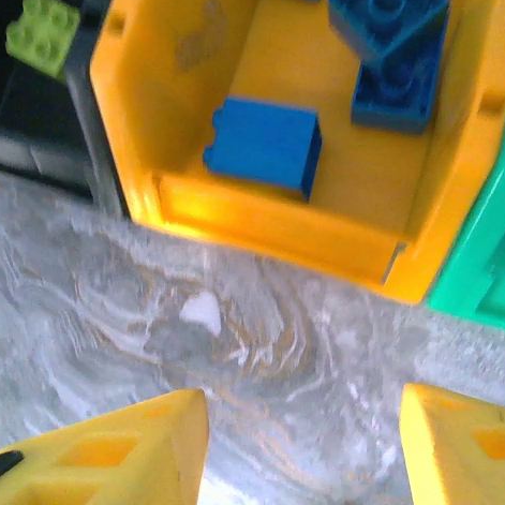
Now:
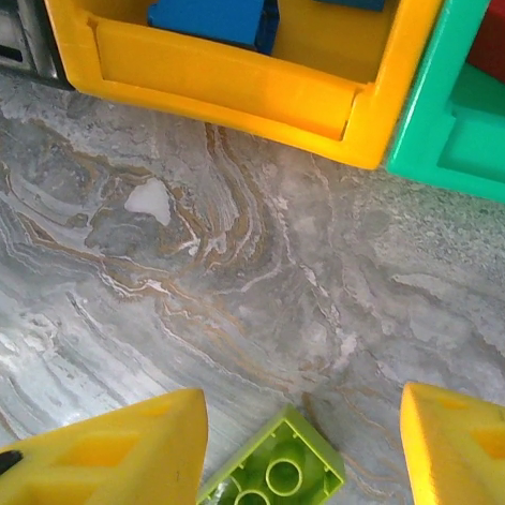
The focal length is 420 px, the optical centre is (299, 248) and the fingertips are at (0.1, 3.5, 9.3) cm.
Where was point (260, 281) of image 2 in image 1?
[304, 391]
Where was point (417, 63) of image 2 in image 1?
[458, 232]
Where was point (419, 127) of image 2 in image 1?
[459, 282]
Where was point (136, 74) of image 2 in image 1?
[193, 217]
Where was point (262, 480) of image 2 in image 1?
out of view
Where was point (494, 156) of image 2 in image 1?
out of view
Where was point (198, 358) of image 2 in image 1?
[247, 462]
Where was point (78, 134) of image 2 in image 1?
[138, 246]
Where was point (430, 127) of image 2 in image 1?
[470, 284]
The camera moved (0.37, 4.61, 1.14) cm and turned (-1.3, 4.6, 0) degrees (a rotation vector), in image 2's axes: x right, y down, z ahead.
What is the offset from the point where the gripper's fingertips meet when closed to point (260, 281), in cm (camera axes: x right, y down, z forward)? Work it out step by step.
In image 1: (304, 391)
Lens distortion: small
With the camera's turn undone = (304, 391) rotated by (1.3, -4.6, 0) degrees = (270, 381)
Shift in y = 381 - 281 = 100 px
Pixels from centre = 381 - 248 = 133 px
Depth = (focal length * move down - pixels from centre * move ahead) / shift = (420 * 4.61 - 133 * 1.14) / 100 = (1936.2 - 151.62) / 100 = 1784.58 / 100 = 17.8 cm
Right of the camera = (x - centre x) * depth / focal length = (260 - 299) * 17.8 / 420 = -1.7 cm
Down from the camera = (y - centre y) * depth / focal length = (281 - 248) * 17.8 / 420 = 1.4 cm
From the fingertips = (right, down, depth) - fingertips = (-1.7, 1.4, 17.8) - (0.1, 3.5, 9.3) = (-1.8, -2.1, 8.5) cm
Between the fingers? no
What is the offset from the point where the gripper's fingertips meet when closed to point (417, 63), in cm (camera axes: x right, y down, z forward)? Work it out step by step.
In image 1: (458, 232)
Lens distortion: small
With the camera's turn undone = (458, 232) rotated by (1.3, -4.6, 0) degrees = (421, 223)
Shift in y = 223 - 63 = 160 px
Pixels from centre = 223 - 248 = -25 px
Depth = (focal length * move down - pixels from centre * move ahead) / shift = (420 * 4.61 - (-25) * 1.14) / 160 = (1936.2 - (-28.5)) / 160 = 1964.7 / 160 = 12.3 cm
Right of the camera = (x - centre x) * depth / focal length = (417 - 299) * 12.3 / 420 = 3.5 cm
Down from the camera = (y - centre y) * depth / focal length = (63 - 248) * 12.3 / 420 = -5.4 cm
From the fingertips = (right, down, depth) - fingertips = (3.5, -5.4, 12.3) - (0.1, 3.5, 9.3) = (3.4, -8.9, 3.0) cm
Between the fingers? no
